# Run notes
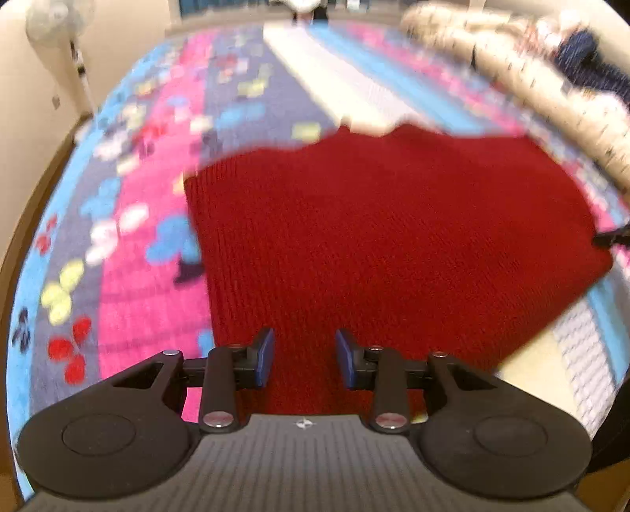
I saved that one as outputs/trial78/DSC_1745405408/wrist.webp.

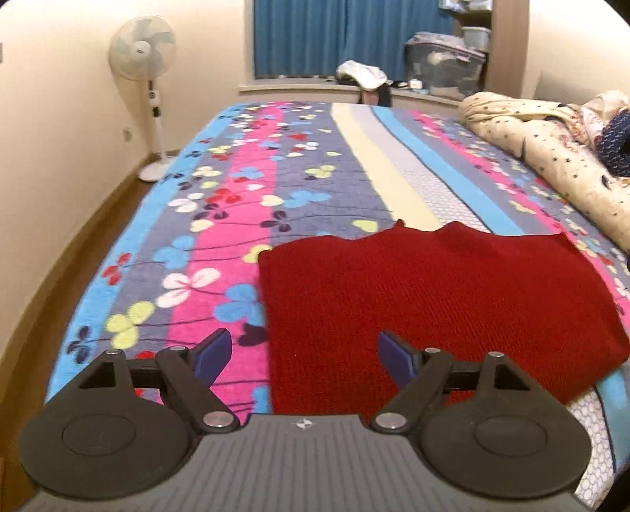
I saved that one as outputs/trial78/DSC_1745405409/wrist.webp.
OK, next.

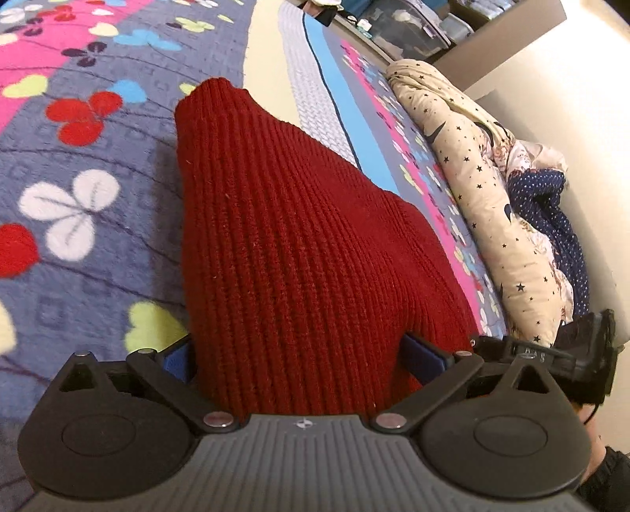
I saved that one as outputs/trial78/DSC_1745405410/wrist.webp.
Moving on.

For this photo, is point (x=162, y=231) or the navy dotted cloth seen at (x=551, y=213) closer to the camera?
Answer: point (x=162, y=231)
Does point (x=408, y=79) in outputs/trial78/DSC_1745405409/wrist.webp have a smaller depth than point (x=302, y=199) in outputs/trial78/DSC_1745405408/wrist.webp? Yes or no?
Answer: no
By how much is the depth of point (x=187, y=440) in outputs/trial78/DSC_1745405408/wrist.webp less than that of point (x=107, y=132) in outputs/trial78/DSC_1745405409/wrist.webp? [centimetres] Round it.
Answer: 127
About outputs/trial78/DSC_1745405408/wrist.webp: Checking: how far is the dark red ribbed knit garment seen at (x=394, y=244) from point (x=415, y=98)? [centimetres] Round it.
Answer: 47
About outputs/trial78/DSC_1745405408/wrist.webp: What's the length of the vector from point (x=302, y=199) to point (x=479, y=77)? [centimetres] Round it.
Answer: 103
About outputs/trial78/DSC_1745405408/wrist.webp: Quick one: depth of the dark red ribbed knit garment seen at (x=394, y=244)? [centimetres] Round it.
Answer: 22
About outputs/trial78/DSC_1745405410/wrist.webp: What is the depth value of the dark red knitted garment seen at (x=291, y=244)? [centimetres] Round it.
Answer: 11
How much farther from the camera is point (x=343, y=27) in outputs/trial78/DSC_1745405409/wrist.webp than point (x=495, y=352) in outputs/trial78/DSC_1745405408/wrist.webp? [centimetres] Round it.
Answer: 172
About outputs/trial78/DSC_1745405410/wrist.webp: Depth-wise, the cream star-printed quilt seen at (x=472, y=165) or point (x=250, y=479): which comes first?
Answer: point (x=250, y=479)
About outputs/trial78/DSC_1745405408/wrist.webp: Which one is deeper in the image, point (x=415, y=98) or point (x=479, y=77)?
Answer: point (x=479, y=77)
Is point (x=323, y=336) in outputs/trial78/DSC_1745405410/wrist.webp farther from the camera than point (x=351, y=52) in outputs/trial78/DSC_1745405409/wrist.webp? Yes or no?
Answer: no
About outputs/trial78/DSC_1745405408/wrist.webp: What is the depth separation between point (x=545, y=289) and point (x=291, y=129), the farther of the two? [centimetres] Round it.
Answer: 19
